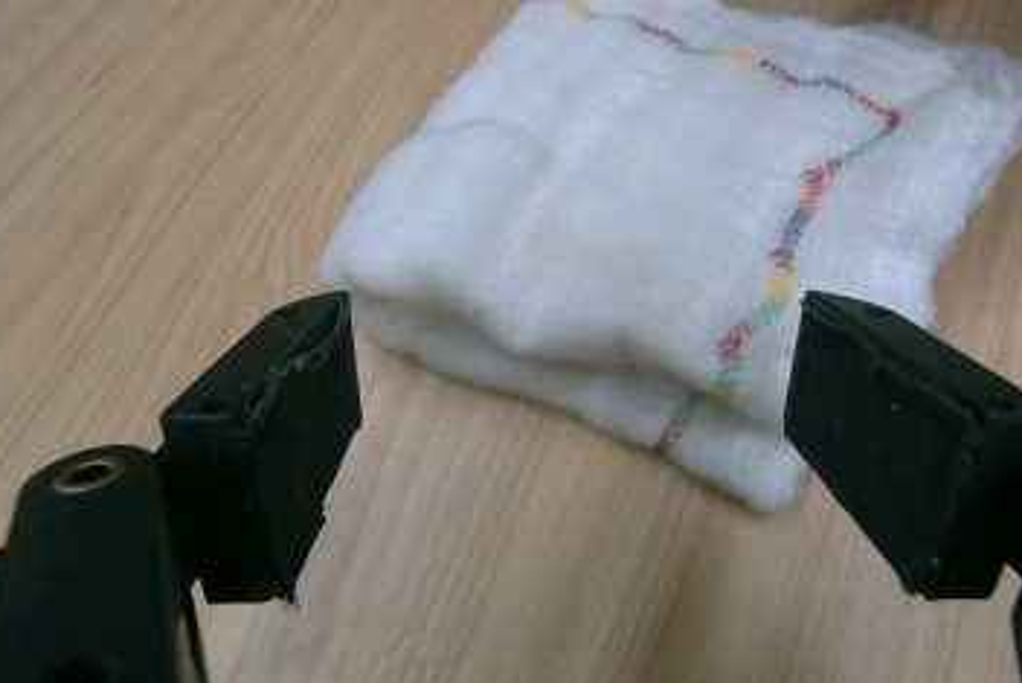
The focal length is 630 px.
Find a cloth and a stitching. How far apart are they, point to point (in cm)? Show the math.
Cloth: pixel (686, 158), depth ≈ 15.7 cm
Stitching: pixel (733, 341), depth ≈ 13.5 cm
Difference across the image ≈ 4.6 cm
Depth difference = 15.7 - 13.5 = 2.2 cm
Straight-line distance = sqrt(difference across the image^2 + depth difference^2) = sqrt(4.6^2 + 2.2^2) = 5.1 cm
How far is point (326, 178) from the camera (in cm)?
21.3
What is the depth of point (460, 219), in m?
0.149
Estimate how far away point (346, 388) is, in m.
0.098
